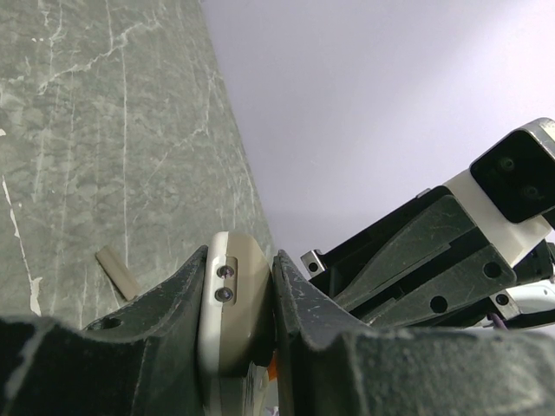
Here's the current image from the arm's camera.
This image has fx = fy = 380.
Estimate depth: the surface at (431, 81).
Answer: About 781 millimetres.
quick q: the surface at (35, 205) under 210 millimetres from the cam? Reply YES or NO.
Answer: NO.
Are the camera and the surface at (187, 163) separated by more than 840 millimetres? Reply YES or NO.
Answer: NO.
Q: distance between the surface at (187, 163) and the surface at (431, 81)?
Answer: About 534 millimetres.
